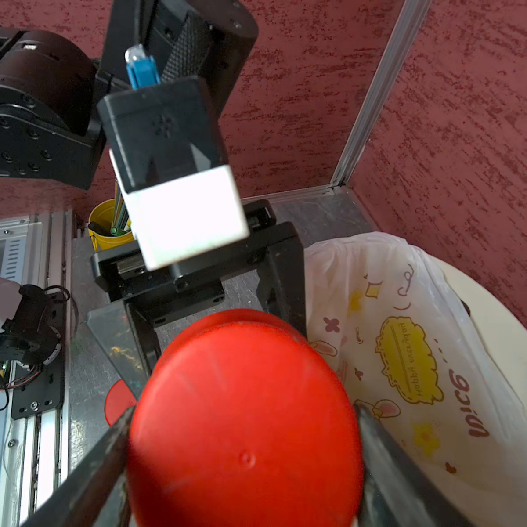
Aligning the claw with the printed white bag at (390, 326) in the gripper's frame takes 179 mm right and 140 mm down.
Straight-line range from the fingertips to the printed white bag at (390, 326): 319 mm.
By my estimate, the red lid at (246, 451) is 76 mm from the camera.
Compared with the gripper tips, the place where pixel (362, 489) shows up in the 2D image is lower.
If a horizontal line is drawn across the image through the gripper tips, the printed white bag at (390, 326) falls above it.
